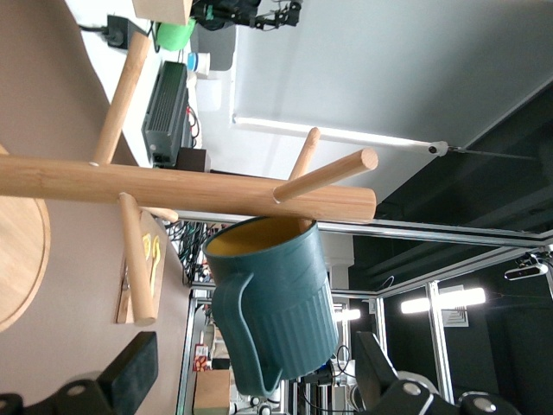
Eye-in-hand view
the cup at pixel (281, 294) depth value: 0.209 m.
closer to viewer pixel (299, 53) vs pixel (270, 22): Pixel (270, 22).
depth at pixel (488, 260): 1.167 m.
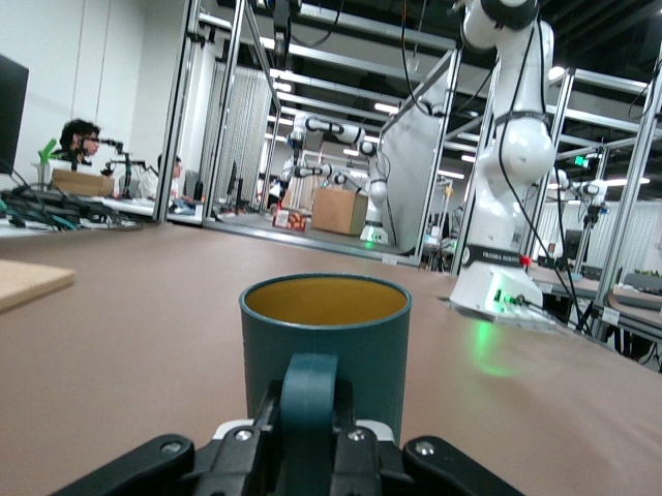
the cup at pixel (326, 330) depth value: 0.143 m.
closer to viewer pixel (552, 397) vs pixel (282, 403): Pixel (282, 403).
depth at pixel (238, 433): 0.118 m.
